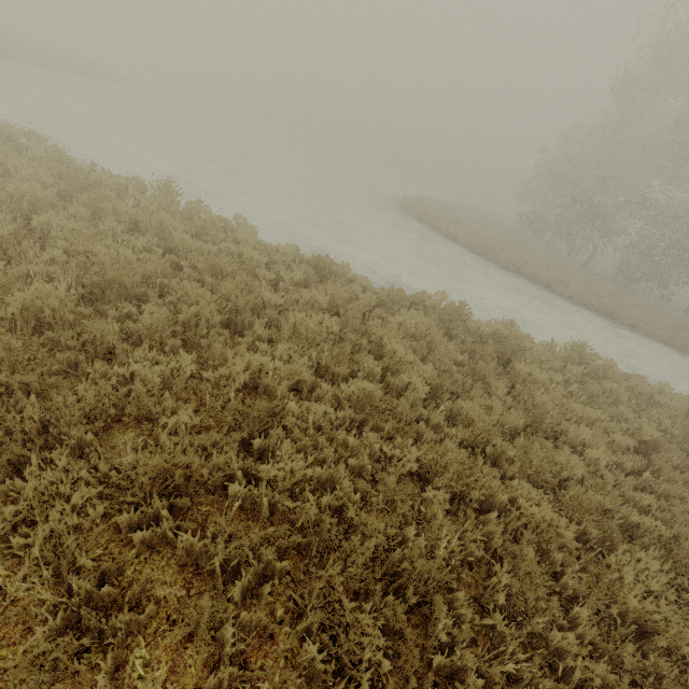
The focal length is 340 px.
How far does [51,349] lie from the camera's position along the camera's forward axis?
4301 millimetres

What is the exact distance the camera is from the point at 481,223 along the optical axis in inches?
1149

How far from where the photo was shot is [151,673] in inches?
92.8

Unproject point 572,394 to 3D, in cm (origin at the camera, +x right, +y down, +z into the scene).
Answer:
(532, 117, 805)

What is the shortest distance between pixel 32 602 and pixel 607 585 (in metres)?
5.32

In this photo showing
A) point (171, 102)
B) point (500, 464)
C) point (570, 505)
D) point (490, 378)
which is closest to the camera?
point (570, 505)

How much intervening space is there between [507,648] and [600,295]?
20.7 metres

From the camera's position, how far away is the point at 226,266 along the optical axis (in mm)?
6492

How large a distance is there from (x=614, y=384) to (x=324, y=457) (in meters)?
7.81

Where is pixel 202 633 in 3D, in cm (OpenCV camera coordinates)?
(-101, 205, 245)

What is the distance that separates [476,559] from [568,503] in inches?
66.4

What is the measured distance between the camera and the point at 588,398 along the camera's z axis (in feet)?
24.4

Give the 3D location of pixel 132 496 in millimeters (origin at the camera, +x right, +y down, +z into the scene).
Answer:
(-1983, 1428, 3229)

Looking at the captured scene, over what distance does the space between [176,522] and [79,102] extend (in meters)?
24.9

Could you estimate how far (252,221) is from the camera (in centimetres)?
1187

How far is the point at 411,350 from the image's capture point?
700 cm

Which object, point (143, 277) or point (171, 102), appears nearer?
point (143, 277)

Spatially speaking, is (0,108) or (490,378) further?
(0,108)

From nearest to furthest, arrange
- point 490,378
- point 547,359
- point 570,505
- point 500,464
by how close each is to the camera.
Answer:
point 570,505 < point 500,464 < point 490,378 < point 547,359

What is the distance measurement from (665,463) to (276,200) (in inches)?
613

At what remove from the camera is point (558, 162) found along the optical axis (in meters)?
30.5

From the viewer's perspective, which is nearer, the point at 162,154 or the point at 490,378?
the point at 490,378

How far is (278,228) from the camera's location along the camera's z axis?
12172mm
